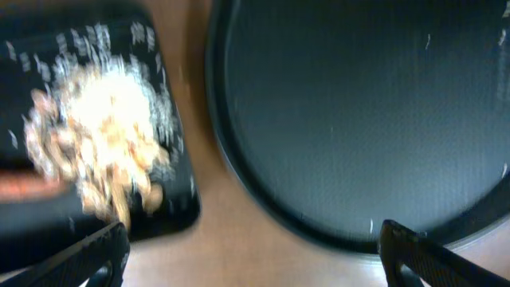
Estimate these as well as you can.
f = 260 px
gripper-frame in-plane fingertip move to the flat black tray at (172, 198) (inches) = left 3.0, then down 3.1
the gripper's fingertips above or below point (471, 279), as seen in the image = above
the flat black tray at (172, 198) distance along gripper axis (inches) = 4.8
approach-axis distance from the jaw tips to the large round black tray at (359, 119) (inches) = 6.2
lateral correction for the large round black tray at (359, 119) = right
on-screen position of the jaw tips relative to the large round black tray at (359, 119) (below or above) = below
